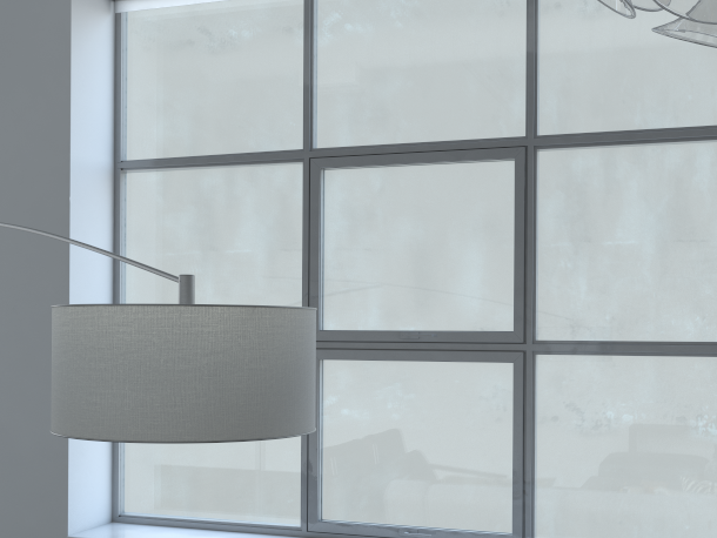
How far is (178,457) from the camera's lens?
15397 mm

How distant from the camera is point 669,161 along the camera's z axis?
20.1 meters

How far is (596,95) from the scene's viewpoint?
20.3 meters

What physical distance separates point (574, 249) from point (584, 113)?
316 centimetres

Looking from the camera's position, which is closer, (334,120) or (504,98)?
(334,120)

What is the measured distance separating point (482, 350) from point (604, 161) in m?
16.3

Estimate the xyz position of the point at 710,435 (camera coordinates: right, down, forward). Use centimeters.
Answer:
(663, 313, 1955)

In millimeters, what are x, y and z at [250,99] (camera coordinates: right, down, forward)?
(-1818, -2858, 17789)

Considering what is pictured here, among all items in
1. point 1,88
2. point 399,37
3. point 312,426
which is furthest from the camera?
point 399,37

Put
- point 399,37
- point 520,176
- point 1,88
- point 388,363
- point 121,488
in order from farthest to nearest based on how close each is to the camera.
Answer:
point 399,37
point 388,363
point 121,488
point 1,88
point 520,176

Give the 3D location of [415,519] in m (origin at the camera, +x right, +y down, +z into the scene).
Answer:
(0.99, 4.37, 17.95)

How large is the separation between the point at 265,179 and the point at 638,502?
9.27 metres

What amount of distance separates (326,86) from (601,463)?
872 cm

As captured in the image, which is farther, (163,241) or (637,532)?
(637,532)

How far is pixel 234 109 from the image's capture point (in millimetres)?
17418

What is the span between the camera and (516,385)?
12.9 ft

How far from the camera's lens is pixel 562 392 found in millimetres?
18807

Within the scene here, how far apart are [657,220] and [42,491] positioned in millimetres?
16853

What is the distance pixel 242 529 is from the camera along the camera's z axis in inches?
168

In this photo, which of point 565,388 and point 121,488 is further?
point 565,388

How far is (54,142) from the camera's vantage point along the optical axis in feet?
14.0

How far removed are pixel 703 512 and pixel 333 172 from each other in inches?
379

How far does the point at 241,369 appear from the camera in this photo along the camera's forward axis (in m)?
1.54
